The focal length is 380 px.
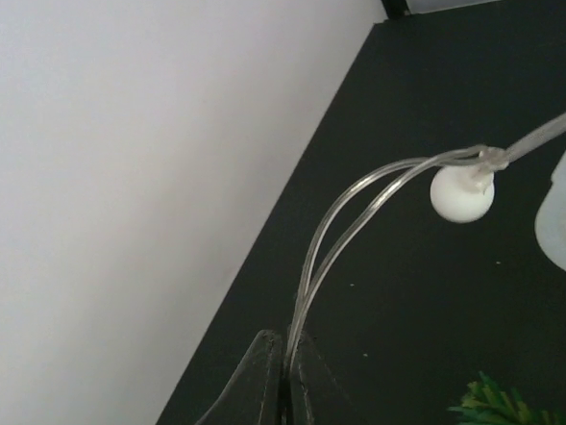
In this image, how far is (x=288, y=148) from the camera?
0.586 meters

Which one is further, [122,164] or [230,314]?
[230,314]

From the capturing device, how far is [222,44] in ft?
1.550

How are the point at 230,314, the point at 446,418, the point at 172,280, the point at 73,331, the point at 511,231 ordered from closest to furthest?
the point at 446,418 < the point at 511,231 < the point at 73,331 < the point at 172,280 < the point at 230,314

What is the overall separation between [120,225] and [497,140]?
1.449 feet

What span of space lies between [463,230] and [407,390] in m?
0.176

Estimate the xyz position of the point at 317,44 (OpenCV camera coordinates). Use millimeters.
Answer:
(54, -261, 589)

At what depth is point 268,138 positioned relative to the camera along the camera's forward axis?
555 mm

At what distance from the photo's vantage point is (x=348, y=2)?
621mm

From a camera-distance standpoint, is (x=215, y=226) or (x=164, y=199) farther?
(x=215, y=226)

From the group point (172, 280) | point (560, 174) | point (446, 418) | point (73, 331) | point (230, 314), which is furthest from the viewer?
point (230, 314)

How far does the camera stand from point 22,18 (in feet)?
1.082

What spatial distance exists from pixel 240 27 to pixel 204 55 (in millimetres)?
69

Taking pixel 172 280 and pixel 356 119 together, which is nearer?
pixel 172 280

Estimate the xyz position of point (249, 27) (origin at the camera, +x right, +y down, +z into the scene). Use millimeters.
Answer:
(-44, -242, 495)

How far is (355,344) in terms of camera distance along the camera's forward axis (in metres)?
0.406

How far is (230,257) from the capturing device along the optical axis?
54.5 cm

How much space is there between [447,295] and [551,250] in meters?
0.138

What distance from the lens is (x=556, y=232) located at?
259 mm

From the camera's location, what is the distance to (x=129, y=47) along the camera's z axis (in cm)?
39.5

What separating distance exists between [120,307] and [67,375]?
0.089 m

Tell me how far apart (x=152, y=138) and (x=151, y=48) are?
0.097 metres

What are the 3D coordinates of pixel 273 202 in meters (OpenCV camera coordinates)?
(-0.015, -0.015, 0.585)
